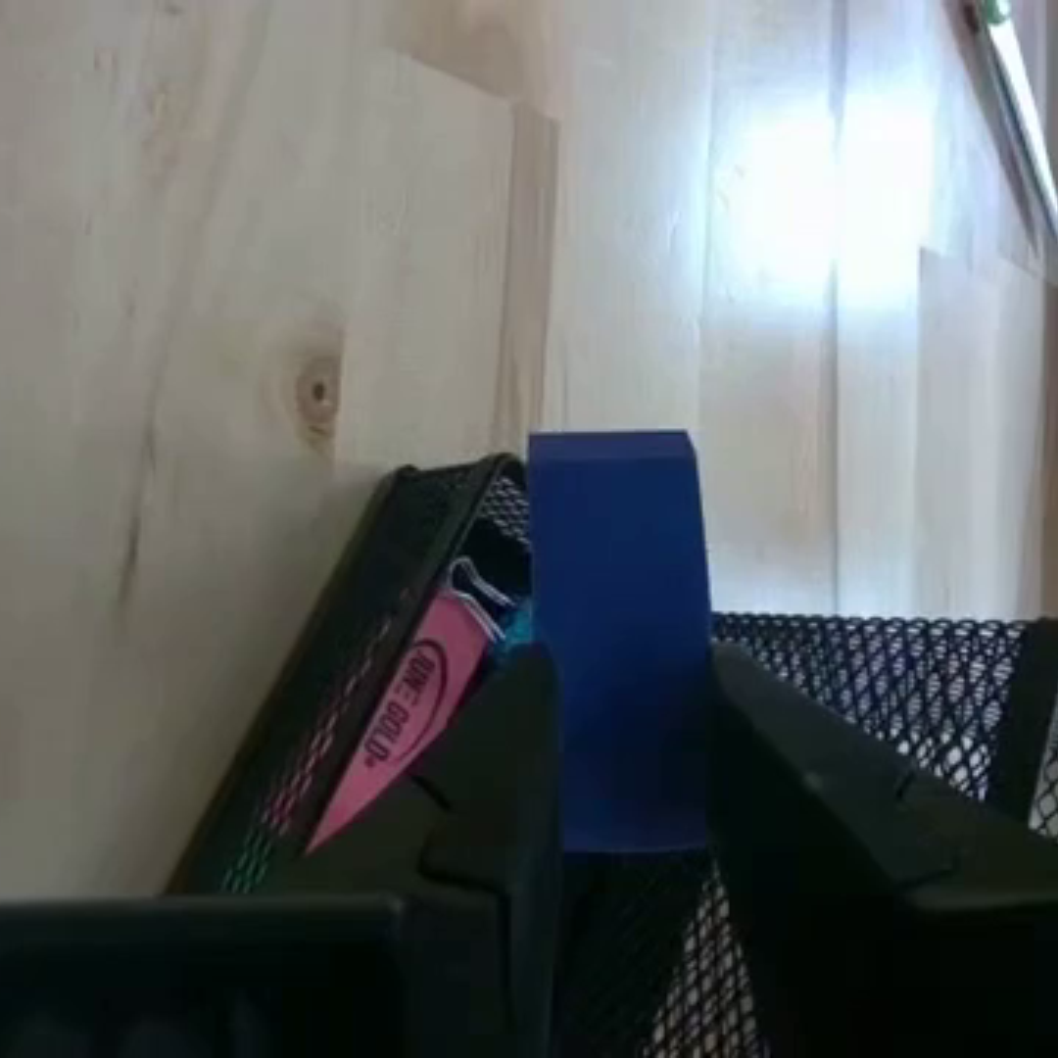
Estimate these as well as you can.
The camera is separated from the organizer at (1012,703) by 119 mm.
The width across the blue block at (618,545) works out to 17 mm.
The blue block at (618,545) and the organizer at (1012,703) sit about 56 mm from each other.
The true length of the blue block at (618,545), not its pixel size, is 46 mm.
